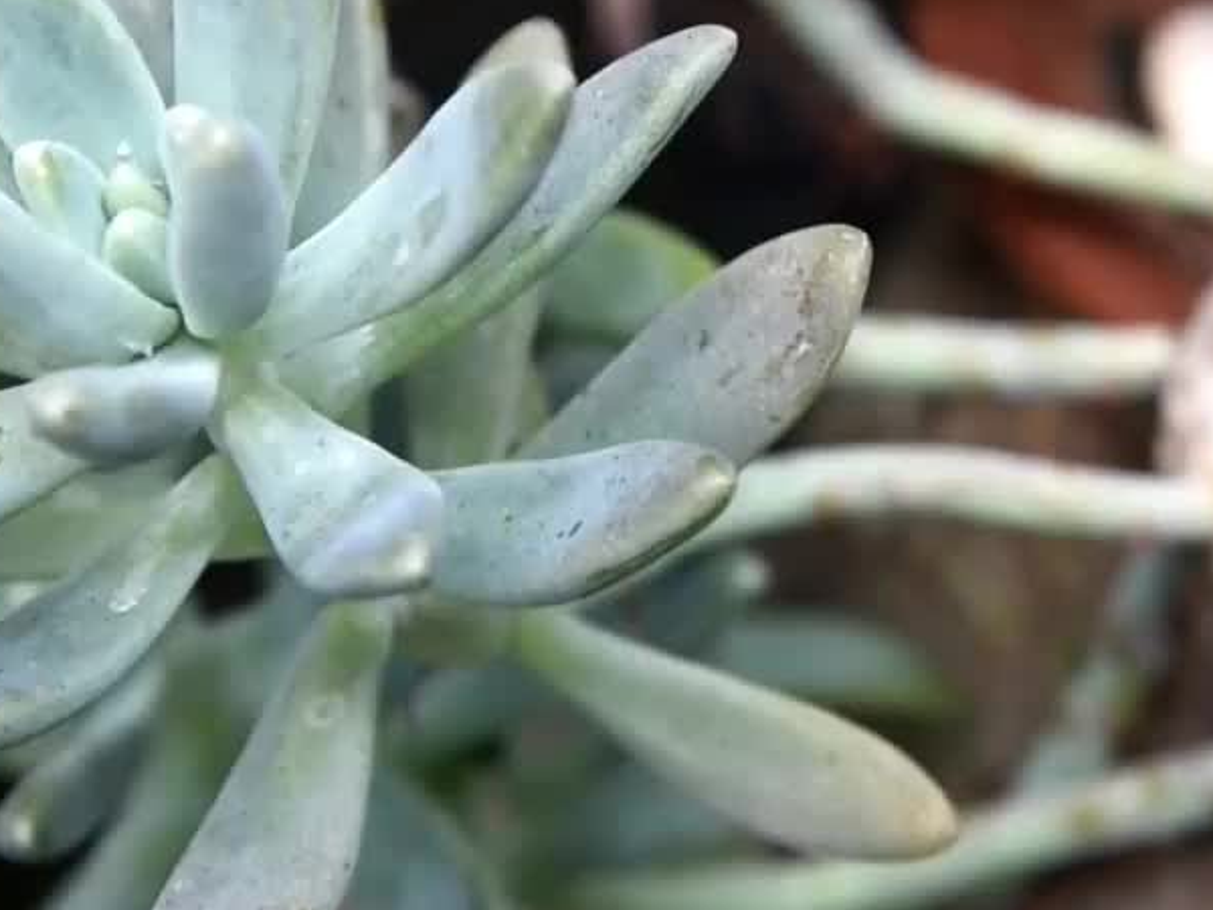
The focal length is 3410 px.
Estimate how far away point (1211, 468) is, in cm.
32.1
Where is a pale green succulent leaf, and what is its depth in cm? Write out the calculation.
Position in the image: (542, 219)
Edge pixels: (310, 395), (730, 33)
Apparent size = √((730 - 310)² + (395 - 33)²) = 554 px
True size ≈ 4.2 cm
Depth = focal length × true size / apparent size = 3410 × 4.2 / 554 = 25.9 cm
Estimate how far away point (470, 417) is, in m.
0.288
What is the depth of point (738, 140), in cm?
43.2
